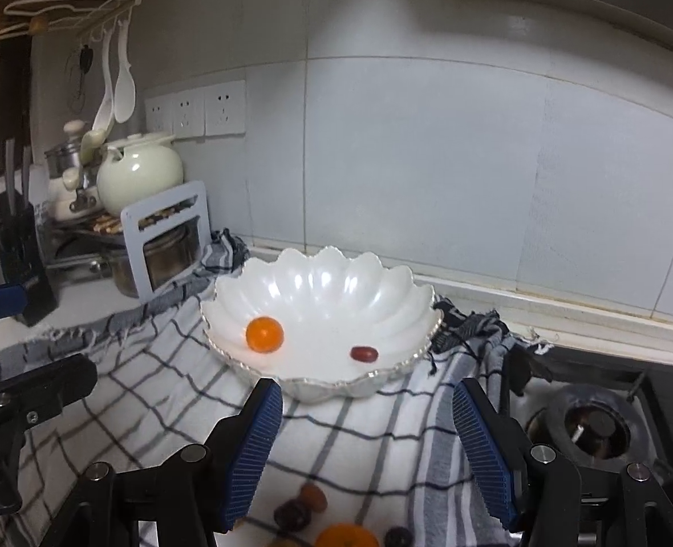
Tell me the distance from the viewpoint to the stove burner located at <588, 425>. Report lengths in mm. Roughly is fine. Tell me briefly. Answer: Maybe 240 millimetres.
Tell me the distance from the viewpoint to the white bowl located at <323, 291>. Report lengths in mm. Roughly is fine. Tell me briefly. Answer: Maybe 521 millimetres.
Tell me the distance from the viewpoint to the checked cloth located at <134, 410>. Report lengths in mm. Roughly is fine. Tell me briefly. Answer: Maybe 326 millimetres.
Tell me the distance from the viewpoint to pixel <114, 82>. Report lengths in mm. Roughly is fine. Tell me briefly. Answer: Maybe 486 millimetres.
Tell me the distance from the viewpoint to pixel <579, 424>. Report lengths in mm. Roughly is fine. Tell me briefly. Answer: Maybe 251 millimetres.
